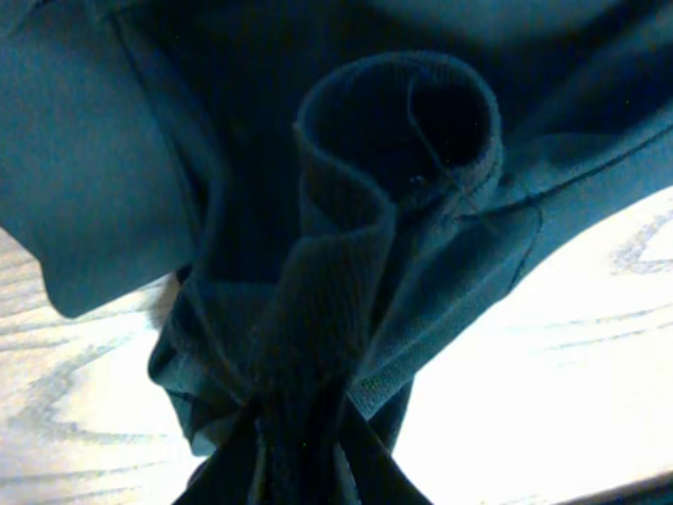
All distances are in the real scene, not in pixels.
A straight line from the spot at 501,438 to the spot at 44,484 would be 25.0 cm long.
Depth comparison of the spot at 129,115 and the spot at 44,484: the farther is the spot at 44,484.
The spot at 94,295 has a depth from the camera of 19.3 cm.
Of the spot at 642,321 and the spot at 41,335, the one sitting further away is the spot at 642,321.
